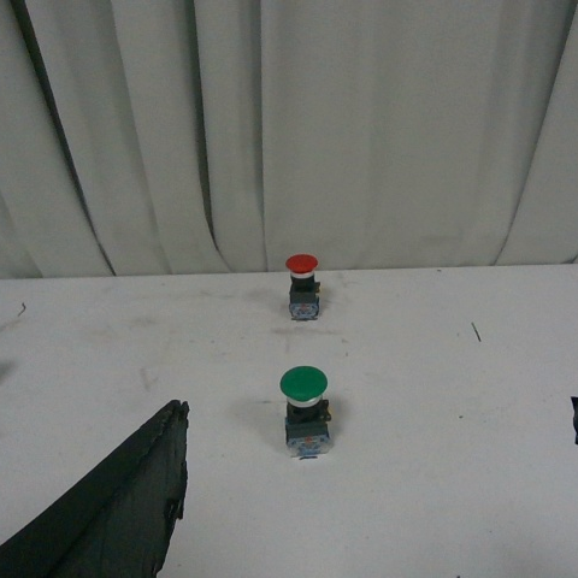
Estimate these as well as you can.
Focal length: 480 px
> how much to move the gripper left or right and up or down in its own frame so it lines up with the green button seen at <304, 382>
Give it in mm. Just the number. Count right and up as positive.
[-26, -200]
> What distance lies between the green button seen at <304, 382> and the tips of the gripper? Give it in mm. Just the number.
315
